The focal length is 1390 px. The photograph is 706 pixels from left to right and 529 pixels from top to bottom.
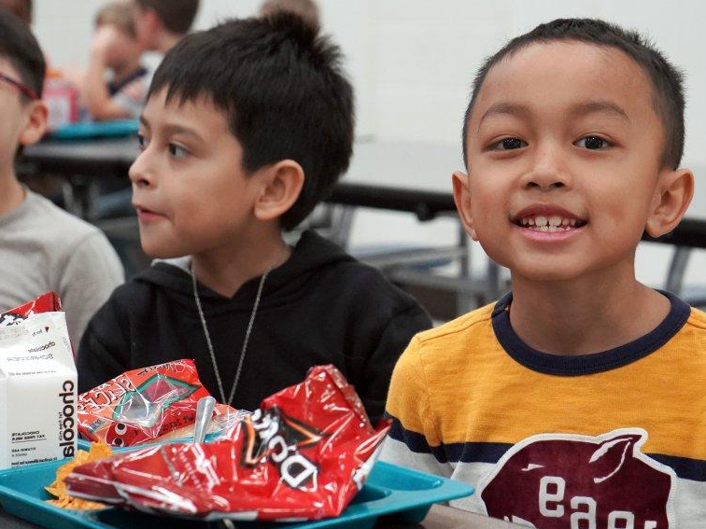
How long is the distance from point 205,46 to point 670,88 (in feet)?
2.45

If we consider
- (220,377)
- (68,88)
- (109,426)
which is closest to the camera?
(109,426)

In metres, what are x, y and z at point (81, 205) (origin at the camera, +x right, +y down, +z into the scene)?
(-1.04, -0.22, 5.32)

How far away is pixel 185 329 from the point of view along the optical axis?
1.92 meters

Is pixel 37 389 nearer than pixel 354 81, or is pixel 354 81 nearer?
pixel 37 389

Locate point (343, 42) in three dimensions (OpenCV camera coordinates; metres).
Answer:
(-0.05, -1.04, 6.50)

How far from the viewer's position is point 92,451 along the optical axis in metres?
1.06

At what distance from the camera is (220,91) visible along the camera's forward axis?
6.20ft

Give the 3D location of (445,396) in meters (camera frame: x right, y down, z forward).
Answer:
(0.09, 0.13, 1.40)

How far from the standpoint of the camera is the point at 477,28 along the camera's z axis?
19.4 feet

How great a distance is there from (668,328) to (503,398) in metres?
0.17

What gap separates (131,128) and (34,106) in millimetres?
2821

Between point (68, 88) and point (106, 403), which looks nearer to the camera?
point (106, 403)

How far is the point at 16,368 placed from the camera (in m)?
1.12

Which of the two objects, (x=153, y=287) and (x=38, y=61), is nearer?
(x=153, y=287)

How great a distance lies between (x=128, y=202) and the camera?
17.5 ft

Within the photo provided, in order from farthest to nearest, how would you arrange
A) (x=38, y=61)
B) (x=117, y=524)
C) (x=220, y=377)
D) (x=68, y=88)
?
(x=68, y=88), (x=38, y=61), (x=220, y=377), (x=117, y=524)

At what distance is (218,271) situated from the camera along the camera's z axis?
1.97 m

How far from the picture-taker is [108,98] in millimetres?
6302

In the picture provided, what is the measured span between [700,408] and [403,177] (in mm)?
2380

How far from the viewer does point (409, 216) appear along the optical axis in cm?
639

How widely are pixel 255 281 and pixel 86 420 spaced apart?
0.72 metres

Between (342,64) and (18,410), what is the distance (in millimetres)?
1071
